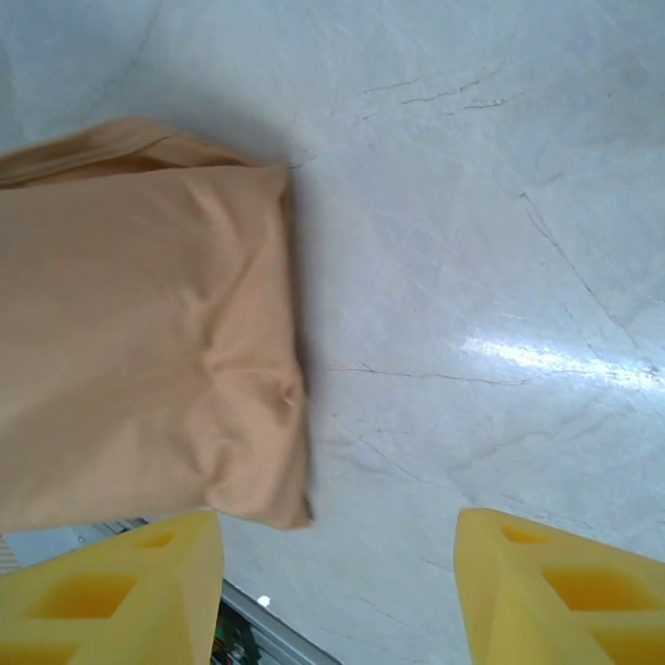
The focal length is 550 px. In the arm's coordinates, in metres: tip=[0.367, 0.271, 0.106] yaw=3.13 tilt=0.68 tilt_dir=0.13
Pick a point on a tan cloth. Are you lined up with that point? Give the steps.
Tan cloth: at (91, 366)
Going straight down, the gripper lands at: (541, 317)
Gap right in the image ≈ -0.139 m
Gap up in the image ≈ -0.039 m
Image right, in the arm's axes = (cos(yaw), sin(yaw)) = (cos(3.13), sin(3.13)) = (-1.000, 0.012)
Image up, in the arm's axes = (-sin(yaw), cos(yaw)) = (-0.012, -1.000)
Move = gap right × image right + gap up × image up = -0.139 × (-1.000, 0.012) + (-0.039) × (-0.012, -1.000) = (0.139, 0.037) m
New position = tip + move = (0.367, 0.271) + (0.139, 0.037) = (0.506, 0.308) m
Length of the move = √(0.139² + 0.037²) = 0.144 m
Lined up (within 0.02 m)? 0.144 ≥ 0.02, so no
